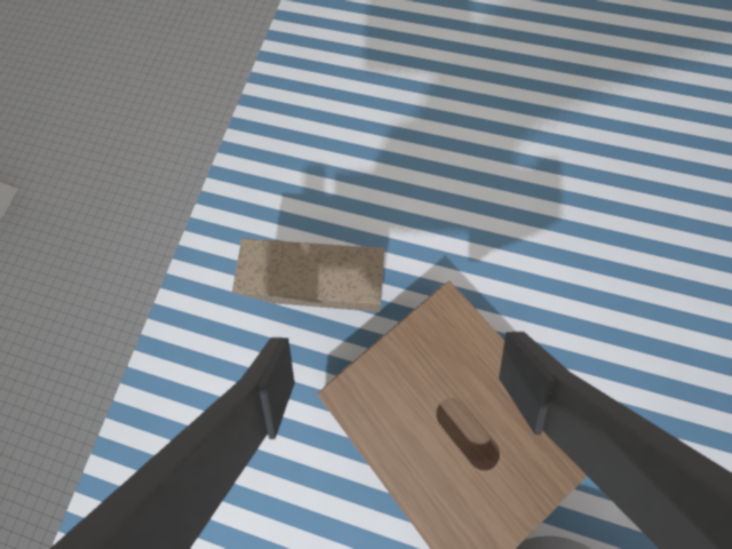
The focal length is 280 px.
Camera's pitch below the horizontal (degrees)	78
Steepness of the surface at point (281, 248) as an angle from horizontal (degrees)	0
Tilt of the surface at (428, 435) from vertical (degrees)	90
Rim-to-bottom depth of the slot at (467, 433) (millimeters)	14
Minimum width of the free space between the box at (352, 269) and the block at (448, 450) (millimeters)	15
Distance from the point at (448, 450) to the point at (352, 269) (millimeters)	123
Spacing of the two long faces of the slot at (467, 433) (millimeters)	19
